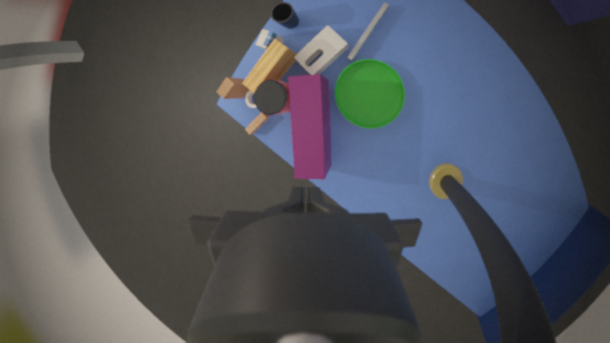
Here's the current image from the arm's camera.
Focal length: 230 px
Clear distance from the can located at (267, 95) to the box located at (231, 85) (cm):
6.3
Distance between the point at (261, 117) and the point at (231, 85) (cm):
11.4
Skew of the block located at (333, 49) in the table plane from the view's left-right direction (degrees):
44
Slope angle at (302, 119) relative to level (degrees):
0
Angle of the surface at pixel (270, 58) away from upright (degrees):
90
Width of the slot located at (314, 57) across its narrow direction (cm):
1.8
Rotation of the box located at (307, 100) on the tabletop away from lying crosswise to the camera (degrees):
87
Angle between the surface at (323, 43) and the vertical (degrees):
90
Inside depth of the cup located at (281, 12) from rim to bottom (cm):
6.2
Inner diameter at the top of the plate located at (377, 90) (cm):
15.2
